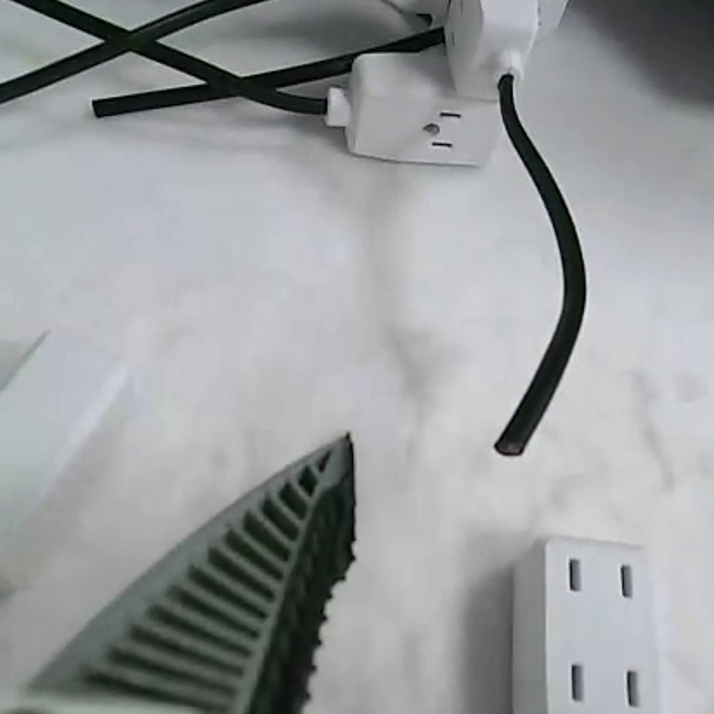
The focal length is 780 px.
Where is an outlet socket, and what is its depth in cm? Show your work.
Position in the image: (584, 650)
Opposite edges: (513, 636), (657, 636)
Apparent span = 657 − 513 = 144 px
Real span ≈ 3.1 cm
Distance from the camera = focal length × real span ÷ apparent span = 780 × 3.1 ÷ 144 = 16.8 cm
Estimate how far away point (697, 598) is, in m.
0.194
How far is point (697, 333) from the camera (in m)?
0.242
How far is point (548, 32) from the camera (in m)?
0.306
